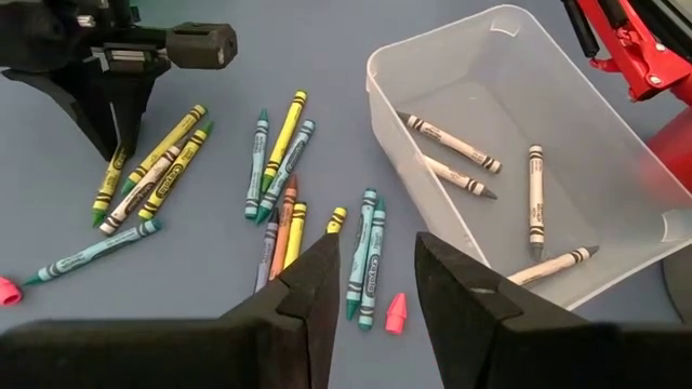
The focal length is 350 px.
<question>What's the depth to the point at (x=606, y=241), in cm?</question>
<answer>It's about 24.2 cm away.</answer>
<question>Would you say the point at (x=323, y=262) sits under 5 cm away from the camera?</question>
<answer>No.</answer>
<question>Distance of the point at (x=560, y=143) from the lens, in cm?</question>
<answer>25.6 cm.</answer>
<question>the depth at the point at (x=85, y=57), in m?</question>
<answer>It's roughly 0.225 m from the lens.</answer>
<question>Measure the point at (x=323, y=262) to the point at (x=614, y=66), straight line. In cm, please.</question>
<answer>Just about 27.7 cm.</answer>
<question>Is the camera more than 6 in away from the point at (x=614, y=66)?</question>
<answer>Yes.</answer>
